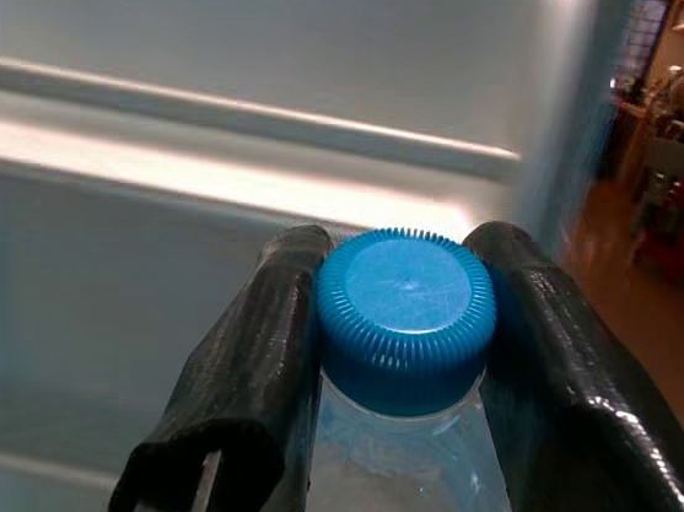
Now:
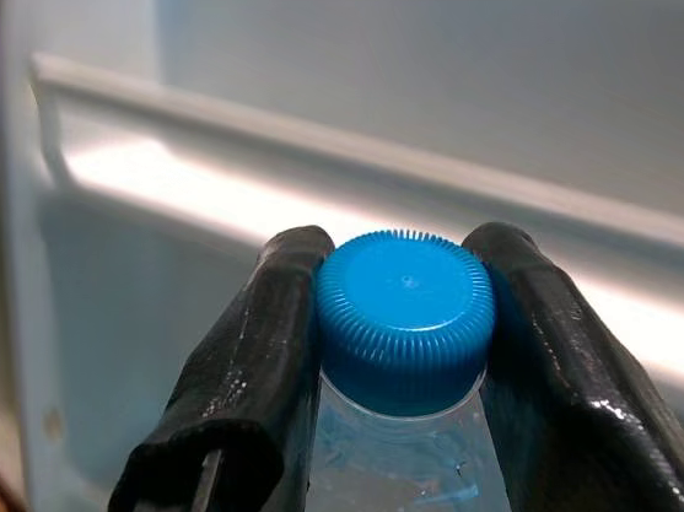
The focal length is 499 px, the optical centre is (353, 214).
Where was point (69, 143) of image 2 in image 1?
out of view
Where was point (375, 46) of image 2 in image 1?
[211, 18]
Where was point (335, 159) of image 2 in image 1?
[184, 108]
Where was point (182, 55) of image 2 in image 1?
[35, 24]
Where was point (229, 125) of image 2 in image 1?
[89, 84]
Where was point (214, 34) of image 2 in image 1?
[65, 6]
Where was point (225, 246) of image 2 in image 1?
[95, 185]
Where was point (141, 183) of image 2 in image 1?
[10, 136]
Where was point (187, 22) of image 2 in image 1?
out of view
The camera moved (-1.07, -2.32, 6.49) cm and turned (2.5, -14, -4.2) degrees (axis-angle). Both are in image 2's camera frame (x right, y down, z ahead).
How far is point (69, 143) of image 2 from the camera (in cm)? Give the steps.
Same point in image 1: out of view, so can't triangulate
Depth by eye ≈ 21.7 cm
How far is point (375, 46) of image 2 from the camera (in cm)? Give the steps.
Same point in image 1: (211, 18)
Lens distortion: small
With the camera's turn undone = (211, 18) rotated by (-2.5, 14, 4.2) degrees = (351, 44)
Disparity in x = 351 - 375 = -24 px
Pixels from centre = 351 - 353 = -2 px
Depth = (focal length × move right - pixels from centre × move ahead) / disparity = (499 × (-1.07) - (-2) × 6.49) / (-24) = (-533.93 - (-12.98)) / (-24) = -520.95 / (-24) = 21.7 cm
